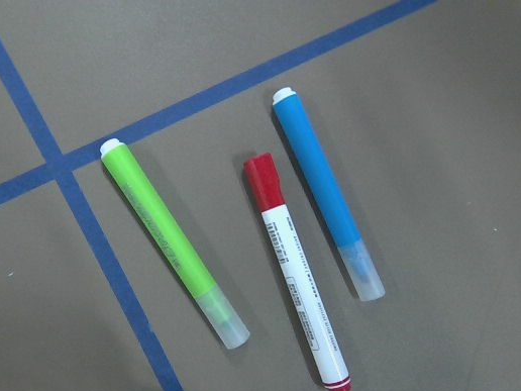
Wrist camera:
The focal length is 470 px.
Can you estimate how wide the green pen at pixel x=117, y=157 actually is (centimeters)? 1.6cm or so.
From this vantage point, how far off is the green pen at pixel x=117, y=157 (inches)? About 9.9in from the camera.
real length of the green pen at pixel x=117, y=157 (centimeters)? It's 13.3cm long.
